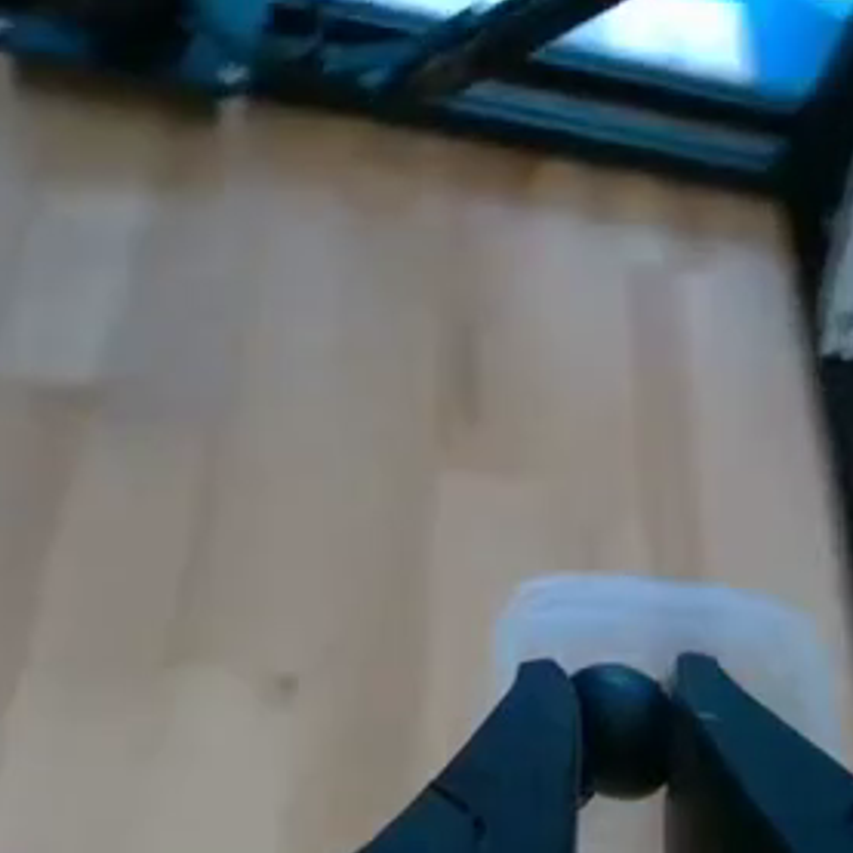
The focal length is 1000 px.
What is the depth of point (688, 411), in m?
0.466
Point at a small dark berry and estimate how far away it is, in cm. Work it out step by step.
Pixel: (617, 728)
Opposite edges: (622, 666), (622, 799)
Size in the image = 799 − 666 = 133 px
True size ≈ 1.3 cm
Distance = focal length × true size / size in the image = 1000 × 1.3 / 133 = 9.8 cm
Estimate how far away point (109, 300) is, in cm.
41.9
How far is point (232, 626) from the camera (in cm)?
36.5
